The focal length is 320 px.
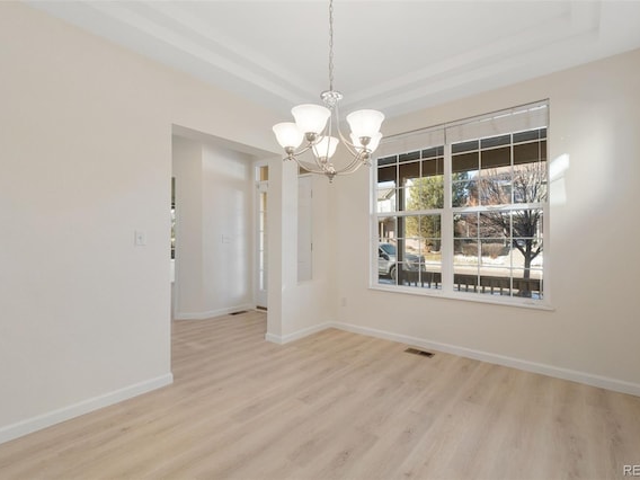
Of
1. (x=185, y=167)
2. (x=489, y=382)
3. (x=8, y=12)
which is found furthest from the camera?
(x=185, y=167)

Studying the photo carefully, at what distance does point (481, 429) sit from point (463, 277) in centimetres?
175

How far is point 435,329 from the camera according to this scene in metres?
3.63

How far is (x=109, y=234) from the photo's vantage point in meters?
2.56

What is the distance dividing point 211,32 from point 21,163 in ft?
5.52

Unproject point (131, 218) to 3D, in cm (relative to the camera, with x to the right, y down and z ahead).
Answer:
(-151, -18, 266)

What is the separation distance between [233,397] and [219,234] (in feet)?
10.7

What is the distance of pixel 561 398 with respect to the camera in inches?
96.8

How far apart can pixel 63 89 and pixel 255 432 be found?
2693 millimetres

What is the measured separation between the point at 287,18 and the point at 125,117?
1498 mm

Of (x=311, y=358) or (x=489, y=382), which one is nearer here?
(x=489, y=382)

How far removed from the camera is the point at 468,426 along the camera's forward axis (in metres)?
2.13

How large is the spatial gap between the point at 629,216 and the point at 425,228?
1.83 meters

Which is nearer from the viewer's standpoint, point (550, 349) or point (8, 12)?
point (8, 12)

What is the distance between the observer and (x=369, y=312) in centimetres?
423

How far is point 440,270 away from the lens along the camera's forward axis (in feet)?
12.1

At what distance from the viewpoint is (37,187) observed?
7.35ft

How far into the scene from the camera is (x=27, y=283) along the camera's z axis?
220 cm

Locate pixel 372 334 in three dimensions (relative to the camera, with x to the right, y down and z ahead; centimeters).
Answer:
(69, 123, 417)

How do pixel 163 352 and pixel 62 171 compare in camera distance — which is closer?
pixel 62 171

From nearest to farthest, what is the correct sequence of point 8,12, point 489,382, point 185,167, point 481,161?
point 8,12, point 489,382, point 481,161, point 185,167

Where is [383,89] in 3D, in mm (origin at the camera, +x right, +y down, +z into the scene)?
(711, -1662, 3529)

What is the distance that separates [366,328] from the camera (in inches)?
167
